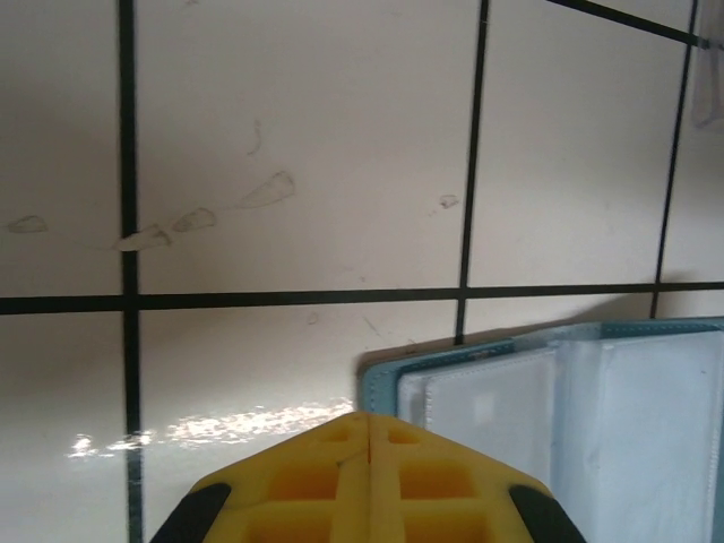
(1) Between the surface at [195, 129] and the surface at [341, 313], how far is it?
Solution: 6.4cm
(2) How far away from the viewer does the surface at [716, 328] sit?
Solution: 17.2cm
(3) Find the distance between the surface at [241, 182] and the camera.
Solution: 11.8cm
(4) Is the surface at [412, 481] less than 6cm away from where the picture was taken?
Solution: no
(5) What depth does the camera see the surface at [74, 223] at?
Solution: 10.4cm
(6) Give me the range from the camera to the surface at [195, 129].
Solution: 11.2cm
